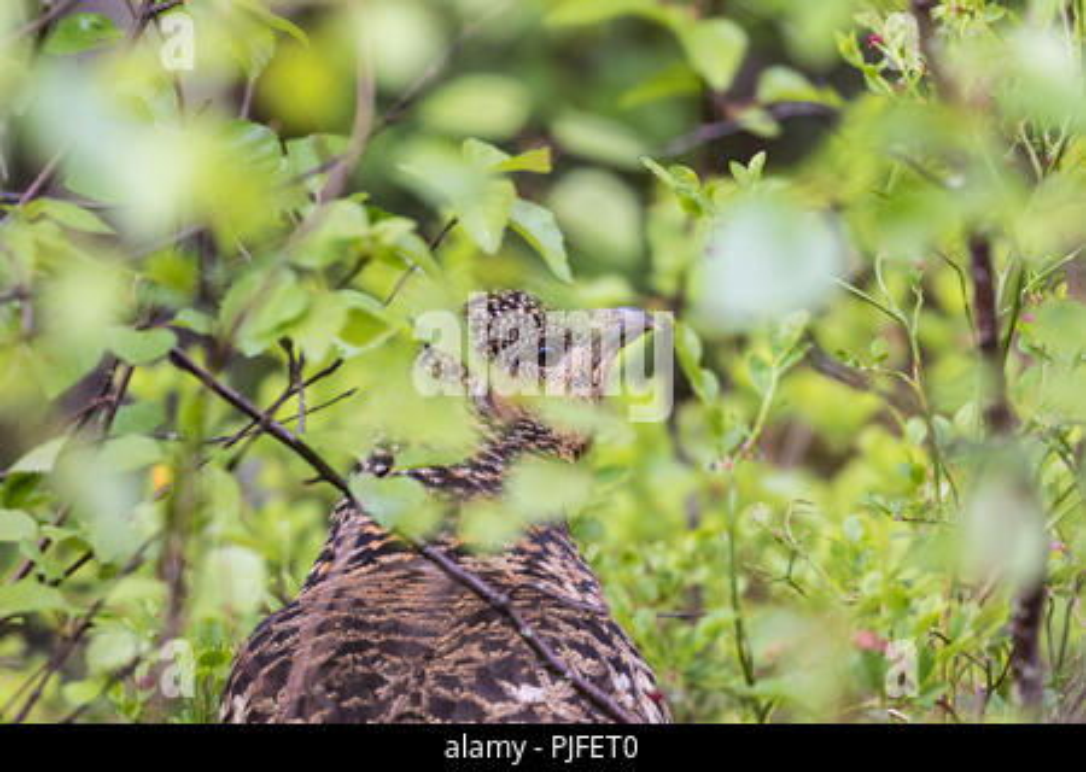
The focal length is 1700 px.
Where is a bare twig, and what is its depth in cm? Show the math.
Location: (739, 126)
Edge pixels: (657, 153), (831, 107)
Size in the image = √((831 − 657)² + (153 − 107)²) = 180 px
Real size ≈ 9.2 cm
Distance = focal length × real size / size in the image = 1700 × 9.2 / 180 = 86.9 cm
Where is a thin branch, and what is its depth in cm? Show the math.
Location: (527, 633)
Edge pixels: (418, 546), (635, 722)
Size in the image = √((635 − 418)² + (722 − 546)²) = 279 px
Real size ≈ 12.4 cm
Distance = focal length × real size / size in the image = 1700 × 12.4 / 279 = 75.6 cm
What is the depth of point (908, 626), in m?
0.833
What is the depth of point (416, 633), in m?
0.873
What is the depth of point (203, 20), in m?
0.759
